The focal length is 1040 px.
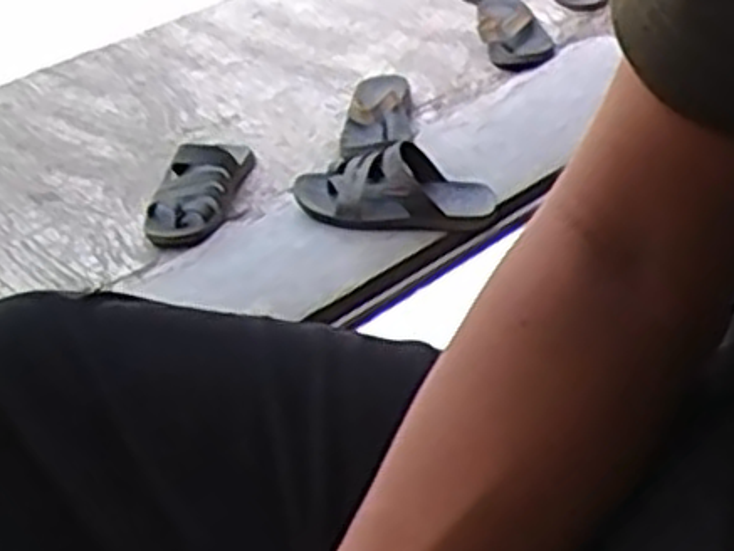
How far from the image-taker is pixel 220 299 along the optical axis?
129.0cm

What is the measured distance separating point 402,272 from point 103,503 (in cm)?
88.5

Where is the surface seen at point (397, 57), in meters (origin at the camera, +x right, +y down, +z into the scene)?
(0.052, -0.375, 1.793)

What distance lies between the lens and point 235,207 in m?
1.42

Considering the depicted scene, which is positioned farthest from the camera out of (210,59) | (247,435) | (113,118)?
(210,59)

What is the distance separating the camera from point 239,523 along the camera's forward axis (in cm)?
42.4

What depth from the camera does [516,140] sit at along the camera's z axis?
1529 mm

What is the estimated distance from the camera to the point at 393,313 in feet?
4.06

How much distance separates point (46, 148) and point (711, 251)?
1380 mm

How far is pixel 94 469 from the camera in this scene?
448 mm

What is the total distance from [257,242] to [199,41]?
25.19 inches

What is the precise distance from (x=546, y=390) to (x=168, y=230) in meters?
1.09

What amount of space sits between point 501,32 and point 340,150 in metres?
0.42

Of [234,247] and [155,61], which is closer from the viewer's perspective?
[234,247]

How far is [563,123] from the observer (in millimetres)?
1577

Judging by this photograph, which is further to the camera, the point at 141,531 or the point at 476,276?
the point at 476,276

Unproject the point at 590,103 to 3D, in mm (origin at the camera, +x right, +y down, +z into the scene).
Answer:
(347, -268, 1623)

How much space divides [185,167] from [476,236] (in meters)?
0.41

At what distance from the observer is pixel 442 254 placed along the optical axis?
1329 mm

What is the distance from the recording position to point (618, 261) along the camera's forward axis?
0.32m

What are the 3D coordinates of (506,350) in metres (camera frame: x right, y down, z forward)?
(0.045, 0.024, 0.336)

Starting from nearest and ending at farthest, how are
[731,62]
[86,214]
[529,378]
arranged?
1. [731,62]
2. [529,378]
3. [86,214]
